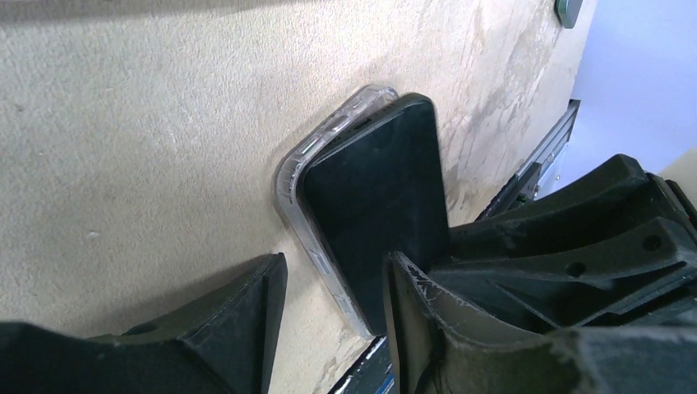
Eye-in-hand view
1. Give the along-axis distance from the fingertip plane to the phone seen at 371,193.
3 cm.
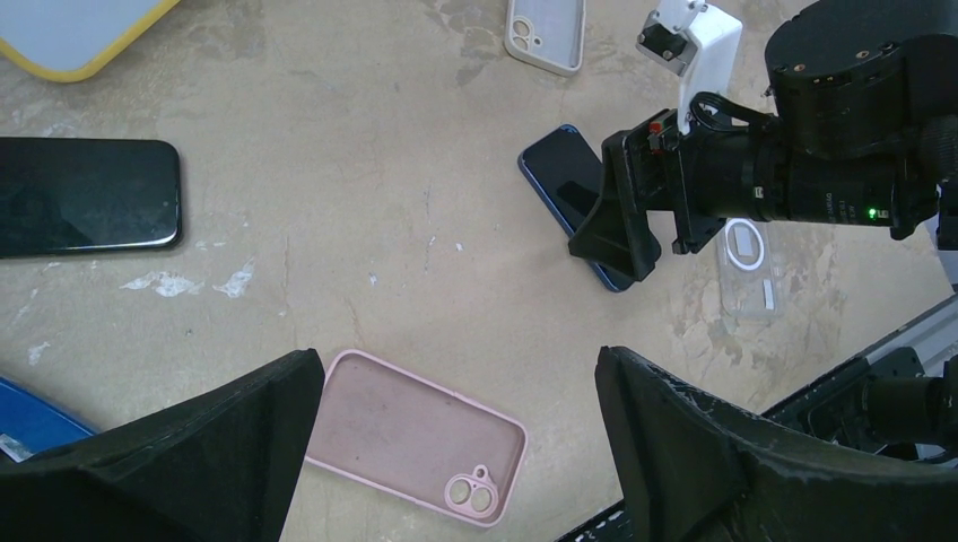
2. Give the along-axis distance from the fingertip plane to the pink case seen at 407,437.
6 cm.
